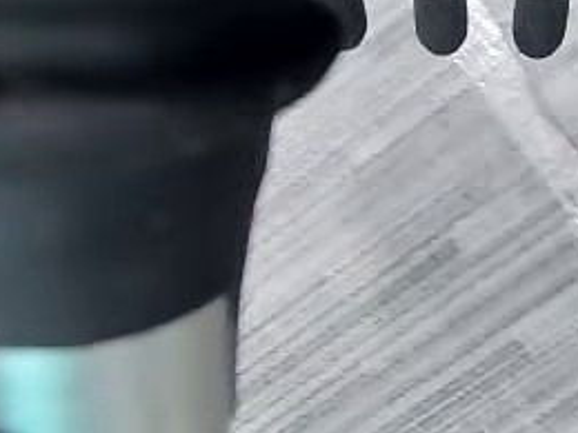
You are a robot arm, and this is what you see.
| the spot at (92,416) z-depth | 0.07m |
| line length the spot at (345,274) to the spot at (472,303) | 0.12m |
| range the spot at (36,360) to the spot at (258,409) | 0.63m |
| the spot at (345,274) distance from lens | 0.62m |
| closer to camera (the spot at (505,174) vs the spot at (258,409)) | the spot at (505,174) |
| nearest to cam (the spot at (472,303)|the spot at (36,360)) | the spot at (36,360) |
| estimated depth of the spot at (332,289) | 0.63m |
